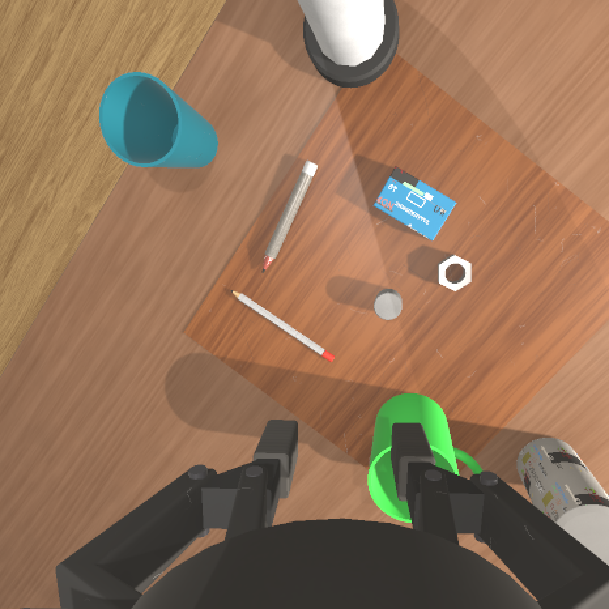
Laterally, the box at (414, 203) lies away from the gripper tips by 66 mm to the right.
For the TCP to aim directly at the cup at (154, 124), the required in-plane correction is 192 mm to the left and 177 mm up.
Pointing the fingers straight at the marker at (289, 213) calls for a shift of 62 mm to the left and 91 mm up.
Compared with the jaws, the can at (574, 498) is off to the right.
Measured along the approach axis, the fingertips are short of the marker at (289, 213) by 308 mm.
